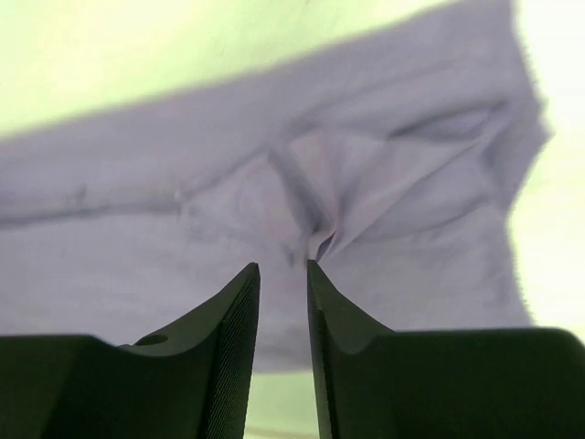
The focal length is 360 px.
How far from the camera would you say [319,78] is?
0.236m

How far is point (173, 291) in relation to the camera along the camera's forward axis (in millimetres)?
306

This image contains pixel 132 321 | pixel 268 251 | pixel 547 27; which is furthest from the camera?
pixel 132 321

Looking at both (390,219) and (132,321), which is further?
(132,321)

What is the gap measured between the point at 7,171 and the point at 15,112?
55 millimetres

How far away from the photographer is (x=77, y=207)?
31.7 centimetres

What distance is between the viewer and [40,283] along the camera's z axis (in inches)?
13.77

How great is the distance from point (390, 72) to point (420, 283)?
0.140 meters

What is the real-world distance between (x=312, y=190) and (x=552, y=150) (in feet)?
0.485

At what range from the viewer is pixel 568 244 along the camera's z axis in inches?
8.51

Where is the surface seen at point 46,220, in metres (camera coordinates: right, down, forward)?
(-0.230, -0.002, 0.330)

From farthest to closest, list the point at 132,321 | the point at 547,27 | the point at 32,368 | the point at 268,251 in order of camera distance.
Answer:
1. the point at 132,321
2. the point at 268,251
3. the point at 547,27
4. the point at 32,368

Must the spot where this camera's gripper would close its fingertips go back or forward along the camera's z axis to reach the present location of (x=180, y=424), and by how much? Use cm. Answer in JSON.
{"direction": "back", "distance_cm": 9.0}

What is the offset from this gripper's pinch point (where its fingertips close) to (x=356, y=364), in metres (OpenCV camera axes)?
(0.013, -0.002, -0.105)

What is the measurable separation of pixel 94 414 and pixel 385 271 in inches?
9.06

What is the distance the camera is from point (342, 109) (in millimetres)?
237

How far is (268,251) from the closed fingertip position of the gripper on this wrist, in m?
0.124

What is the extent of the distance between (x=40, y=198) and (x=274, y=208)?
8.91 inches

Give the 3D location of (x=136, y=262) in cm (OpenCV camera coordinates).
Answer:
(-13.7, 3.5, 31.1)

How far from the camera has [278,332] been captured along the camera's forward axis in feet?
0.934

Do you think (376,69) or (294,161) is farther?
(294,161)

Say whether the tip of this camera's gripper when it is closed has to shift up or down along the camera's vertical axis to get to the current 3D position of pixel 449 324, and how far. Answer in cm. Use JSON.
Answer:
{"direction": "down", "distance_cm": 5.1}

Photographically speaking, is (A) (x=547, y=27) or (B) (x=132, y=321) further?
(B) (x=132, y=321)

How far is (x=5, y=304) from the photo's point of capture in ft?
1.219

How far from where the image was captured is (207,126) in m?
0.266

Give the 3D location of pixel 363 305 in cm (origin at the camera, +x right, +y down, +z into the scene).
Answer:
(5.0, 6.0, 25.9)
